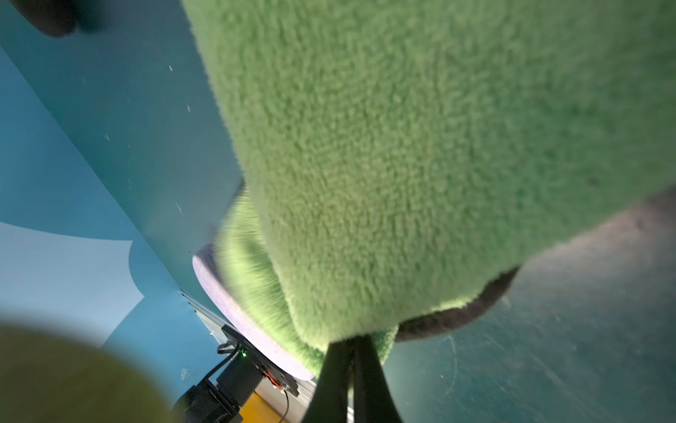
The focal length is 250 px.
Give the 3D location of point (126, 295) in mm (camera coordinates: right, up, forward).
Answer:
(-510, -187, 601)

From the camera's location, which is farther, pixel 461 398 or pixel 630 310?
pixel 461 398

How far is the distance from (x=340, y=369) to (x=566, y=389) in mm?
103

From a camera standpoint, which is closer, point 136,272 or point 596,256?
point 596,256

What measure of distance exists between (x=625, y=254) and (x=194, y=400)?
1.685 feet

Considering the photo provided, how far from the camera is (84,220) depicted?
20.57 inches

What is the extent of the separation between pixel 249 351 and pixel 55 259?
0.44m

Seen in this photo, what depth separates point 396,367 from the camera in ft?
0.58

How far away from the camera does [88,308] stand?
55.1cm

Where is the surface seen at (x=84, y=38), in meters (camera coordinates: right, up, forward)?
(-0.201, 0.127, 0.191)

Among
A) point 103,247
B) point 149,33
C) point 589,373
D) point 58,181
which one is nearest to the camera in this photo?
point 589,373

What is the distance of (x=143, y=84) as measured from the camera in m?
0.17

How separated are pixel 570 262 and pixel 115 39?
27.3cm

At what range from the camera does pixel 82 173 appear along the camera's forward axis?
50.6 cm

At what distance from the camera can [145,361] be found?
66.0 centimetres

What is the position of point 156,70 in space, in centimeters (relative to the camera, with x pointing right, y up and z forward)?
(-11.5, 8.4, 15.4)

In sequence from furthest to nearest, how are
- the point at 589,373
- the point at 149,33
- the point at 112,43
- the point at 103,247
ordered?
the point at 103,247, the point at 112,43, the point at 149,33, the point at 589,373

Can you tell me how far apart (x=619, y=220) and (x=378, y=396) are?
0.08 meters

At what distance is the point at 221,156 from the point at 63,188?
1.902ft

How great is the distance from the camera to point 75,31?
0.19 metres

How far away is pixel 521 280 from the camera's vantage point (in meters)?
0.09

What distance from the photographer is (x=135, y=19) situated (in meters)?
0.14

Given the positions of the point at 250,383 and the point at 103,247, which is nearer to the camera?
the point at 250,383
